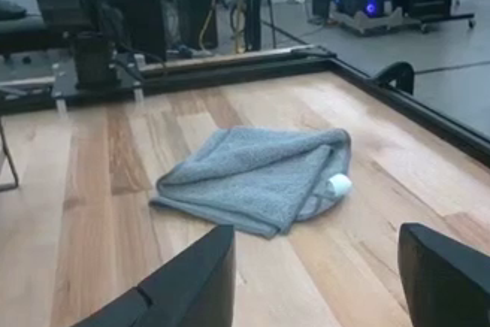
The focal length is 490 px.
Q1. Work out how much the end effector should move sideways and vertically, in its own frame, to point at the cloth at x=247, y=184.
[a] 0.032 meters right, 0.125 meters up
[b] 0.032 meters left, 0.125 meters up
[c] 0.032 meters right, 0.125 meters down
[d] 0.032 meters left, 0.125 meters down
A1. d

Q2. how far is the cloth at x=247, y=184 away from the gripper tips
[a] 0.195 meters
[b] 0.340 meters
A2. b

